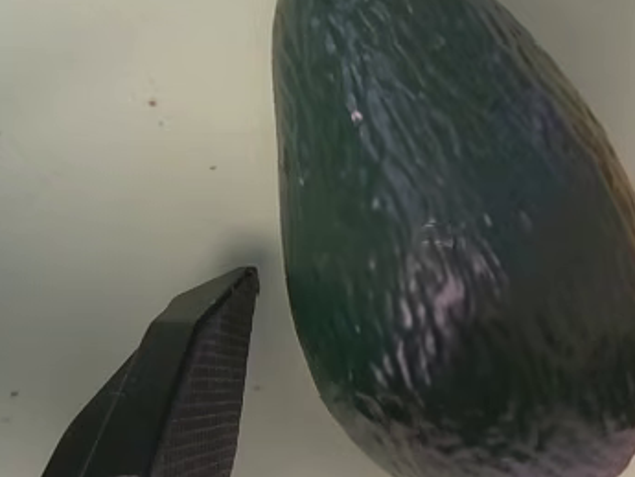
**Range to pixel (308,203) (cm)?**
11.1 cm

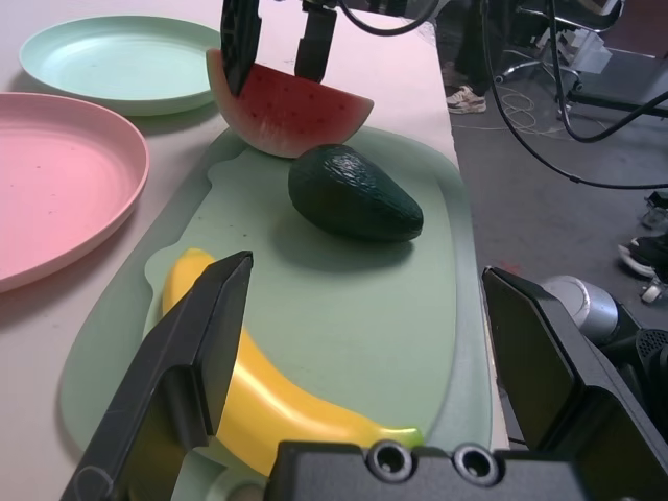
**Range to the mat at pixel (344,283) (cm)?**
23.0 cm

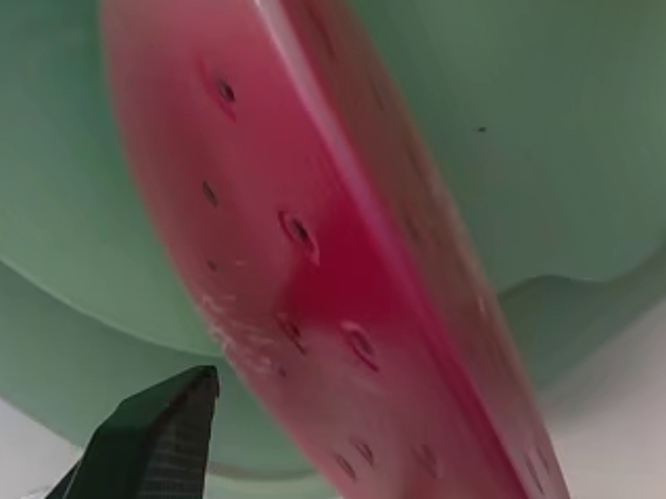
**Range to the watermelon at pixel (341,262) (cm)?**
9.3 cm

